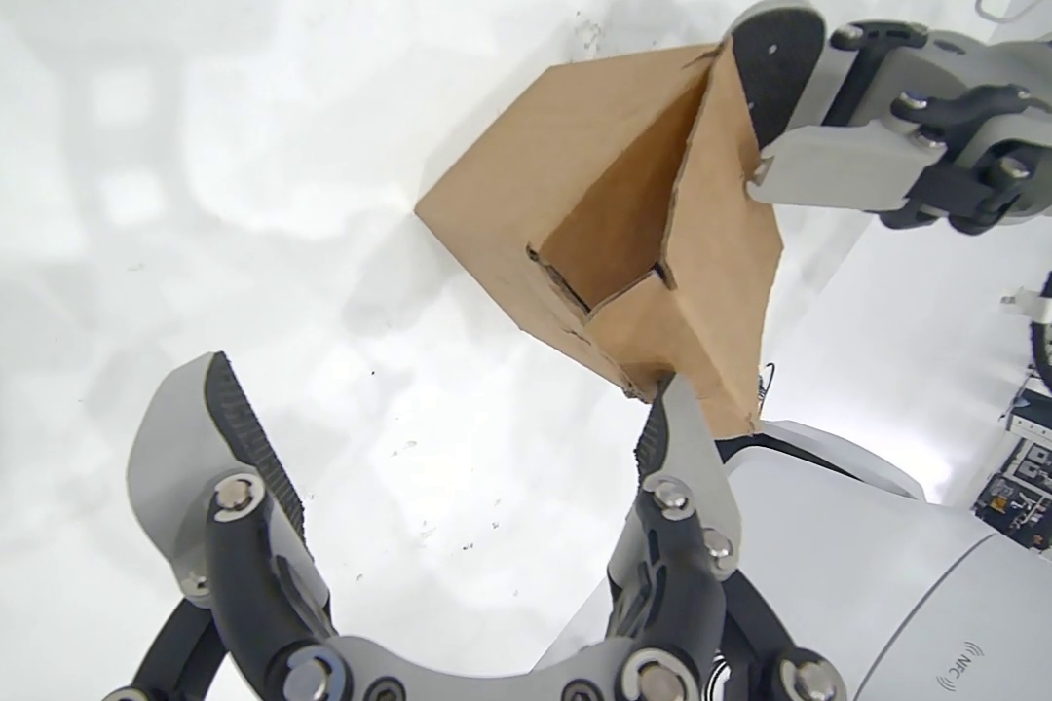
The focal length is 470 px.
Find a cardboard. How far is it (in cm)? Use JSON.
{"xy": [600, 209], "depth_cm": 11.7}
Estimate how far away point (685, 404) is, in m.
0.113
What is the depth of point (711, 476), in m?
0.097
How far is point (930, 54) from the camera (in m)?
0.140
